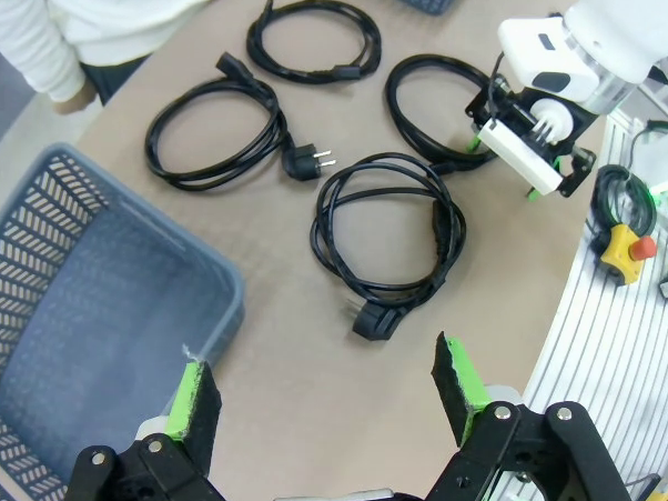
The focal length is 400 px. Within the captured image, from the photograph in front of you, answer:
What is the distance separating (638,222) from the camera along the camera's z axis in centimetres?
61.1

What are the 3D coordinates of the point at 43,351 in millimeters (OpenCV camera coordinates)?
(-314, 107, 346)

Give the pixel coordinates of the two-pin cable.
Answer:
(307, 163)

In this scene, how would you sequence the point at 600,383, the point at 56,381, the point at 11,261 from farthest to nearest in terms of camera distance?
the point at 600,383
the point at 56,381
the point at 11,261

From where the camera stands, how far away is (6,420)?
0.317 m

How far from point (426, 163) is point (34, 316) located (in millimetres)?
478

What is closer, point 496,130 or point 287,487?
point 496,130

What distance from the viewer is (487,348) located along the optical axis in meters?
0.402

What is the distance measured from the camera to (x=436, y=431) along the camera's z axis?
0.375m

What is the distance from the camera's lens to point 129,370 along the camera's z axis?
1.171ft

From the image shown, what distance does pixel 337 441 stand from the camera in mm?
364

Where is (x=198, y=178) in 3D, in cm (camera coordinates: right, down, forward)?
(-14.1, -7.5, 39.9)

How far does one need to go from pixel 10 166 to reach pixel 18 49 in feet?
4.065

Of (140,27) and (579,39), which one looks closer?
(579,39)

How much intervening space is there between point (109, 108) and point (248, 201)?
23.0 cm

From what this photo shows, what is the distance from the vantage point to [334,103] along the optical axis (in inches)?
17.99

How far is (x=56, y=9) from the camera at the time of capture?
0.354m

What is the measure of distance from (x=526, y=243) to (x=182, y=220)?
38.8cm
